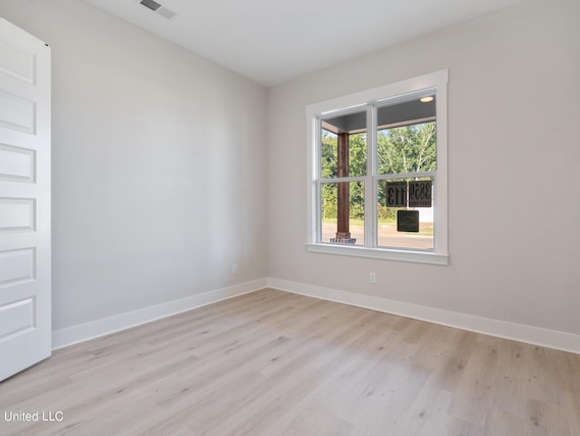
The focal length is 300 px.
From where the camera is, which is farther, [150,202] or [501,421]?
[150,202]

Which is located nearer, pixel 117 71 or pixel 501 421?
pixel 501 421

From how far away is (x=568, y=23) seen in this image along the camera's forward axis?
7.82ft

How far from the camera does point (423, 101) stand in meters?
3.26

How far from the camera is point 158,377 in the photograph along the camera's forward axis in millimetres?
2108

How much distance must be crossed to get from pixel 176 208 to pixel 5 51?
181 centimetres

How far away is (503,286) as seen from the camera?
267cm

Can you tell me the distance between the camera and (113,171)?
9.65 feet

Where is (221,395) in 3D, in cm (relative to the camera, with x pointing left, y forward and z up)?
(42, 188, -110)

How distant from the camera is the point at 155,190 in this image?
10.7 ft

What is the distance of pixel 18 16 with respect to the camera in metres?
2.40

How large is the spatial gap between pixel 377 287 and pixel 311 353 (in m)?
1.38

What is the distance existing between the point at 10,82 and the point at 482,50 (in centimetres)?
386

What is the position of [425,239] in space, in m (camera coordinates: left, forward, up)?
(-1.49, 3.22, -0.23)

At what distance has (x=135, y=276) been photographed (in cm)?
312

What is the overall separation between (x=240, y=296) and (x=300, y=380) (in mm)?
2149

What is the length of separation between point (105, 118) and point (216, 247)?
1.83 meters

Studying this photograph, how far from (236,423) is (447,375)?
1460 mm

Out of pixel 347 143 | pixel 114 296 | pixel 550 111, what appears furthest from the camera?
pixel 347 143

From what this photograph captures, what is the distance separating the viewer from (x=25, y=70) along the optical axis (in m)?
2.24

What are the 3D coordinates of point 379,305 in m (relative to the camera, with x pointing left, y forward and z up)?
(-1.05, 3.43, -1.02)

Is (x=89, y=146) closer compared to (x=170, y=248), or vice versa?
(x=89, y=146)

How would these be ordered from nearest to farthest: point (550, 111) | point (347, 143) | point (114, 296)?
point (550, 111) → point (114, 296) → point (347, 143)
